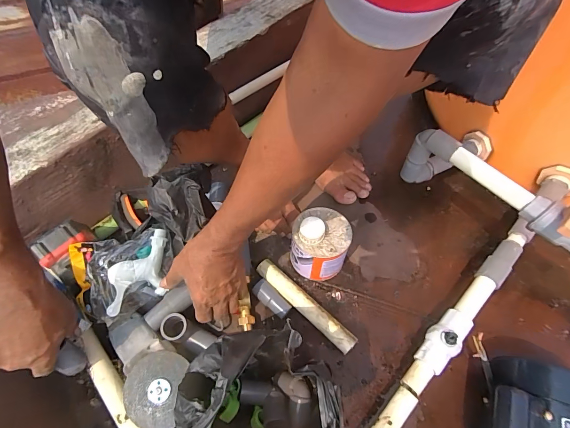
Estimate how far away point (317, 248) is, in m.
0.513
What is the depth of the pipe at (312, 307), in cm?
55.3
